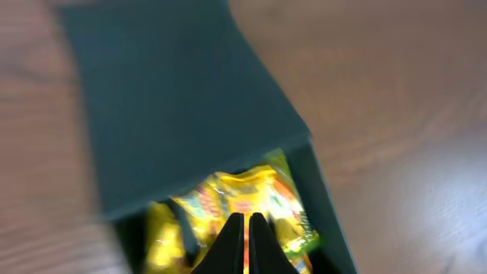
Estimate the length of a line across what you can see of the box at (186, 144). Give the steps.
True span: about 20.6 cm
Edges: (94, 164), (302, 119)
Span in pixels = sqrt((302 - 94)^2 + (164 - 119)^2) = 213 px
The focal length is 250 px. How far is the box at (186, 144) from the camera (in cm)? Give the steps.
Distance from the camera = focal length * true span / span in pixels = 250 * 20.6 / 213 = 24.2 cm
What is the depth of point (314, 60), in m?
0.362
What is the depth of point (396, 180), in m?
0.372
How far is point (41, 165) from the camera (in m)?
0.264
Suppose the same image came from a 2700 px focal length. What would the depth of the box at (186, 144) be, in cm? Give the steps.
Distance from the camera = focal length * true span / span in pixels = 2700 * 20.6 / 213 = 261.1 cm
